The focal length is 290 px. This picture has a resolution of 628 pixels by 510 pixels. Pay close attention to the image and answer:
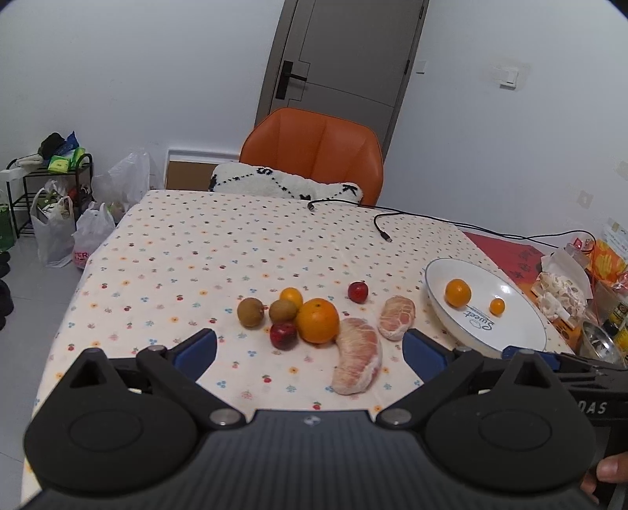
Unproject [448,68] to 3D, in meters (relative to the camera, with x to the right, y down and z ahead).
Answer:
(0.758, -1.080, 1.231)

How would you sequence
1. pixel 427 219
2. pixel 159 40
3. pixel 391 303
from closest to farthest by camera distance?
pixel 391 303 < pixel 427 219 < pixel 159 40

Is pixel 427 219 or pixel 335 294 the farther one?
pixel 427 219

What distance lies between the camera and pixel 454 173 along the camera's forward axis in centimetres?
128.0

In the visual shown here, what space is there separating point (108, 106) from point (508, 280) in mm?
1985

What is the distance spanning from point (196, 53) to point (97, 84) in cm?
62.1

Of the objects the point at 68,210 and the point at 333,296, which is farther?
the point at 68,210

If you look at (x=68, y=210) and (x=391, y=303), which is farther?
(x=68, y=210)

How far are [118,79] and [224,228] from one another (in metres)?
1.570

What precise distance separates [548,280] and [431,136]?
122.2 cm

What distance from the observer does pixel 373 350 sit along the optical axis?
25.5 cm

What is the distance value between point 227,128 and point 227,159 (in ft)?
0.633

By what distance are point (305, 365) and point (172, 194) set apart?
406 mm

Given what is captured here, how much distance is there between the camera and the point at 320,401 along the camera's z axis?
22.0 cm

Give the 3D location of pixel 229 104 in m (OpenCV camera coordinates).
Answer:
(-0.479, -0.904, 1.456)

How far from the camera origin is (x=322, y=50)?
1.384 m

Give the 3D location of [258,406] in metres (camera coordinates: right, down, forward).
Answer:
(-0.042, 0.111, 0.203)

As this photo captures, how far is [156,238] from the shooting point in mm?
356

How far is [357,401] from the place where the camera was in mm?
226

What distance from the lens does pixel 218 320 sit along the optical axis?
269mm

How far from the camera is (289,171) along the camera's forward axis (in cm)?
98.2

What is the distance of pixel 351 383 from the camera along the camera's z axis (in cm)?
22.8

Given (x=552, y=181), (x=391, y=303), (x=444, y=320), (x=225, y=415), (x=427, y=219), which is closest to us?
(x=225, y=415)
